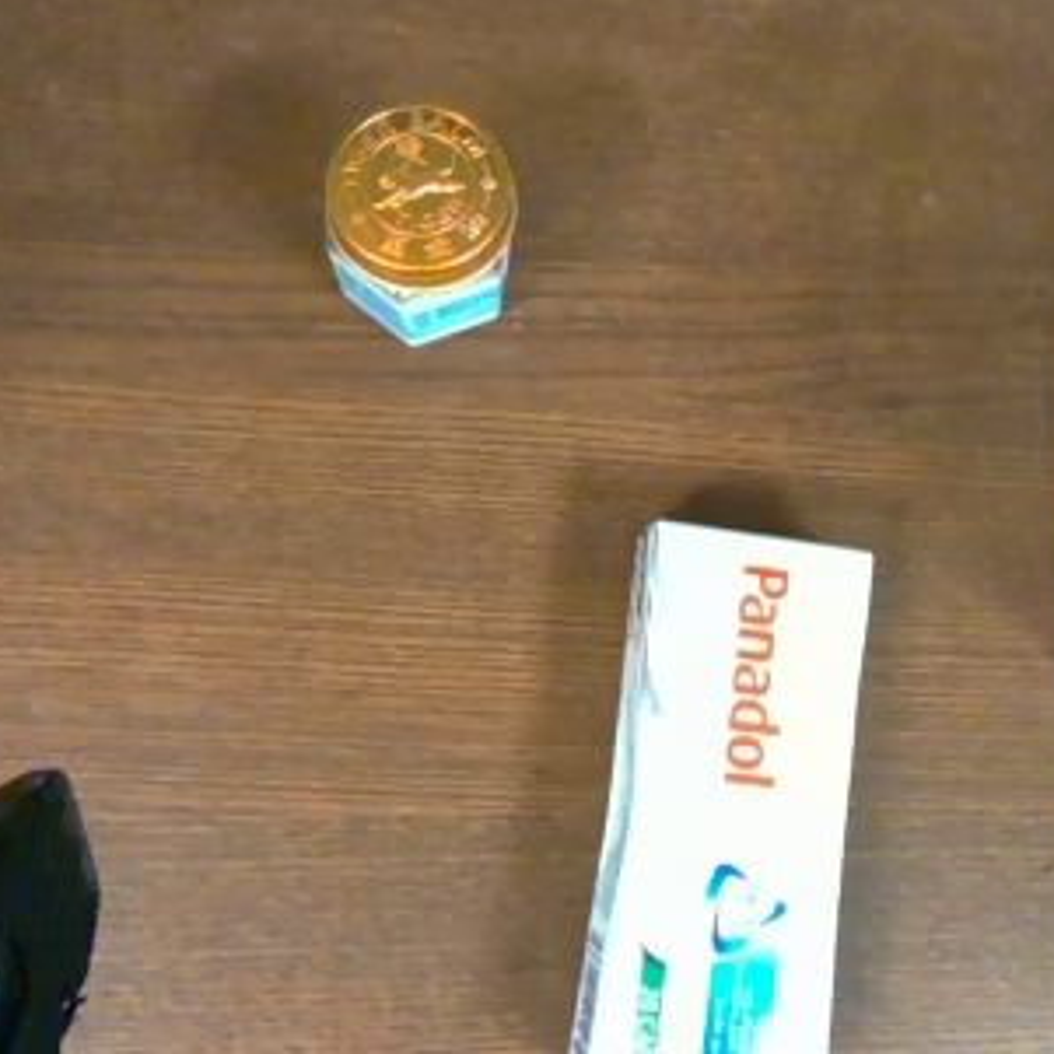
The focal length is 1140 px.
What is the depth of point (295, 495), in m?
0.272
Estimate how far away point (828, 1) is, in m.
0.323
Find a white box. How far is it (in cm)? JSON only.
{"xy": [705, 982], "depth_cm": 23.0}
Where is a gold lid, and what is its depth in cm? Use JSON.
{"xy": [418, 197], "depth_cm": 23.8}
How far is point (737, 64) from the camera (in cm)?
31.5
